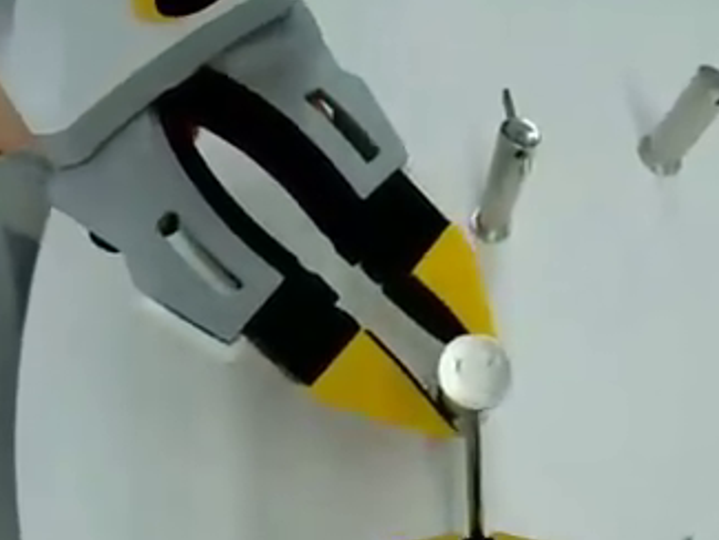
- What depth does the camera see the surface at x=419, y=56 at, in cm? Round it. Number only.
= 25
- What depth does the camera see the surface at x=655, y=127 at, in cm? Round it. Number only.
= 20
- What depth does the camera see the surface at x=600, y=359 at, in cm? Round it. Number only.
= 17
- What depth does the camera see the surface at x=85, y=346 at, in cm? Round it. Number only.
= 20
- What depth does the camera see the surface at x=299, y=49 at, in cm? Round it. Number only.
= 12
